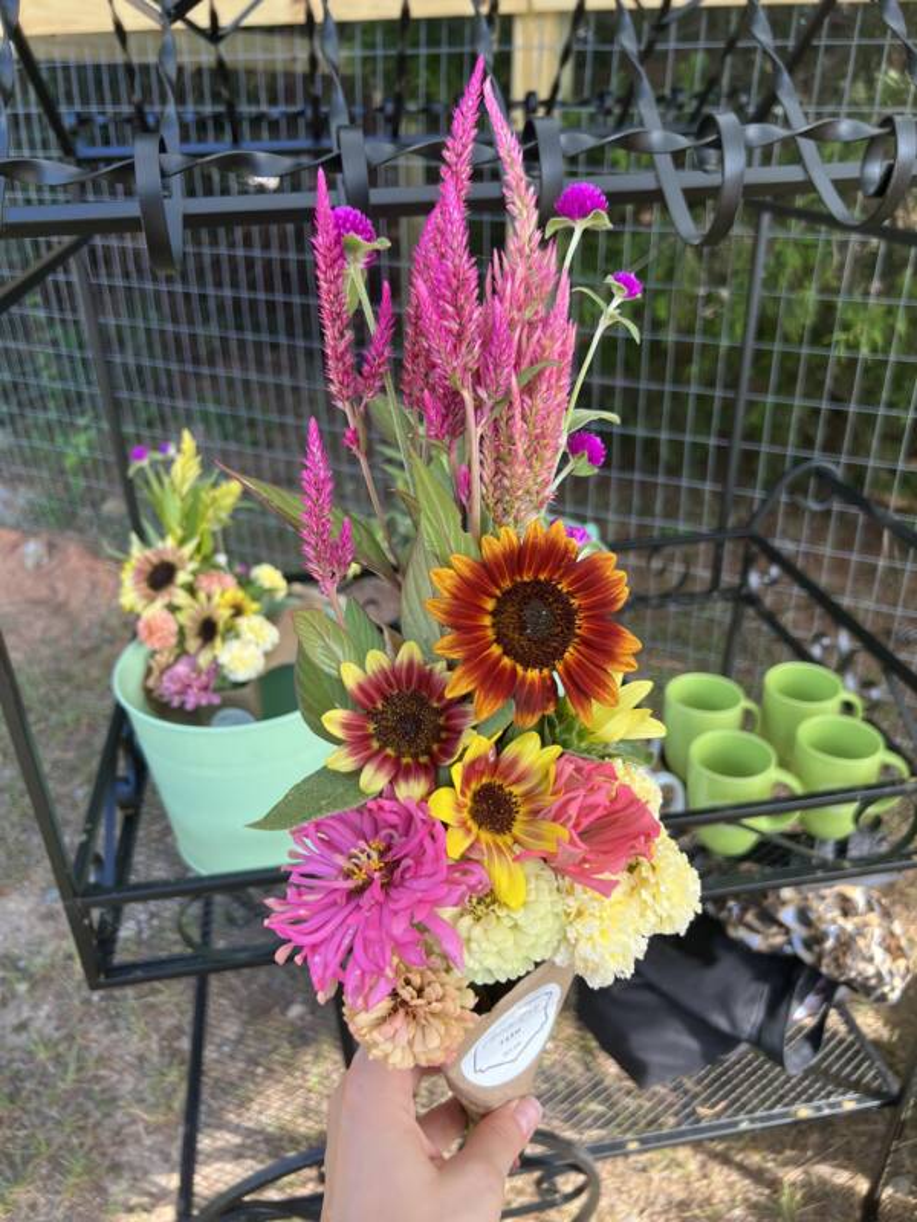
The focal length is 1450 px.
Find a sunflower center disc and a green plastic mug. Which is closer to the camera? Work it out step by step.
Sunflower center disc: pixel (535, 623), depth ~ 61.1 cm
Green plastic mug: pixel (735, 787), depth ~ 106.4 cm
Comparison: 61.1 < 106.4
Answer: sunflower center disc
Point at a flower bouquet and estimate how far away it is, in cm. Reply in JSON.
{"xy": [476, 651], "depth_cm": 61.5}
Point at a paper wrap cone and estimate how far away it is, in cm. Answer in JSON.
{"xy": [509, 1042], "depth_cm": 72.9}
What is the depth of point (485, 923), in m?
0.657
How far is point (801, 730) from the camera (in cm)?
115.0
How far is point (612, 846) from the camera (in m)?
0.647
